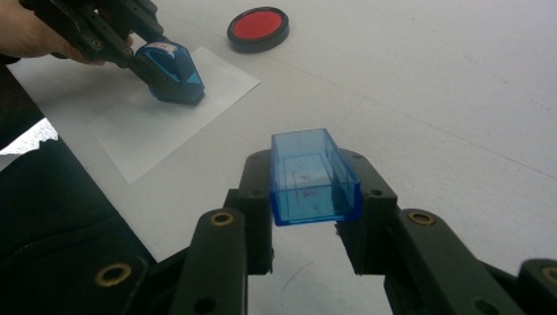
pixel 423,112 to pixel 118,154 straight line (cm) = 26.0
nearer the camera, pixel 342,250 or pixel 226,122 = pixel 342,250
pixel 15,261 or pixel 118,154 in front = pixel 15,261
